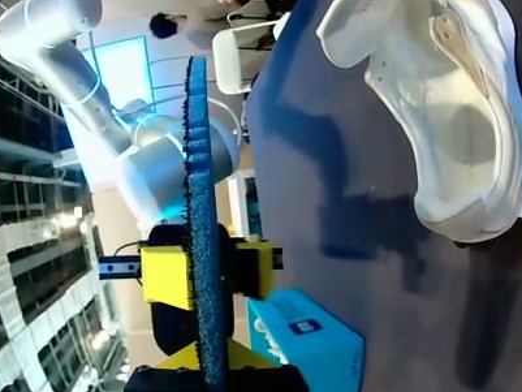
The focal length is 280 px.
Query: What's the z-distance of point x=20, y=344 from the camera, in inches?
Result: Point x=20, y=344 sits about 110 inches away.
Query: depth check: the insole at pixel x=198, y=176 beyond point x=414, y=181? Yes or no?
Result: No.
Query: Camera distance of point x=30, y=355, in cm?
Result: 292 centimetres.
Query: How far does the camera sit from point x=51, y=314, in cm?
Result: Maybe 387 centimetres.
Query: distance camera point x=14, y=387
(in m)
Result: Estimated at 2.34 metres.
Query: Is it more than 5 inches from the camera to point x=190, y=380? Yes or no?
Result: No.
